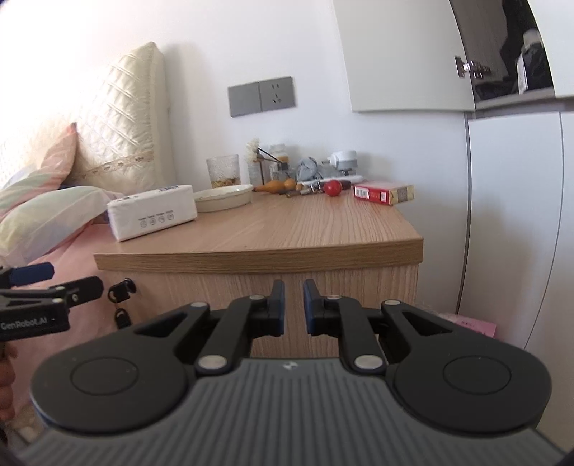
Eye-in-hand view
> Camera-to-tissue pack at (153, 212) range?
34.8 centimeters
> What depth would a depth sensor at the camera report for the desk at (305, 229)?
28.2 centimeters
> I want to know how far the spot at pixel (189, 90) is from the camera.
63.9 centimeters
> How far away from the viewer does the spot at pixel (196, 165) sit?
69.5 centimeters
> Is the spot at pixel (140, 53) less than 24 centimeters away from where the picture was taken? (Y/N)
N
